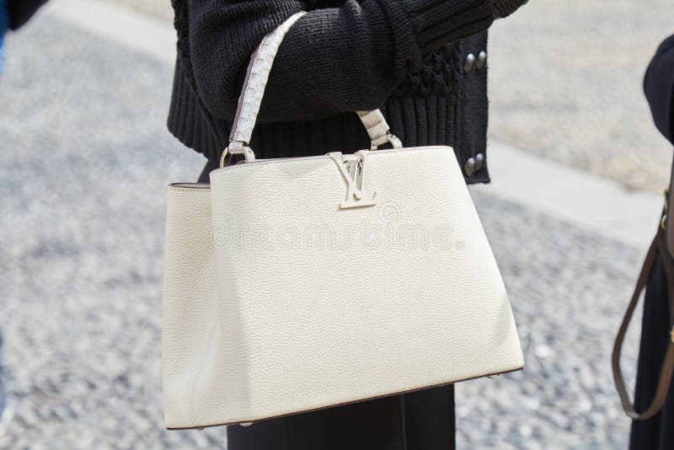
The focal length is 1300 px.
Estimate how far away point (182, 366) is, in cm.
127.2
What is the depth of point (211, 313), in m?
1.25
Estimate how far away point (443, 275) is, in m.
1.27
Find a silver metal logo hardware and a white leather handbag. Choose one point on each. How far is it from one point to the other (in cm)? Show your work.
Silver metal logo hardware: at (353, 180), depth ≈ 123.2 cm
White leather handbag: at (323, 279), depth ≈ 122.2 cm
Offset across the image ≈ 9.7 cm
Depth offset = 123.2 - 122.2 = 1.0 cm
Distance = sqrt(offset across the image^2 + depth offset^2) = sqrt(9.7^2 + 1.0^2) = 9.8 cm
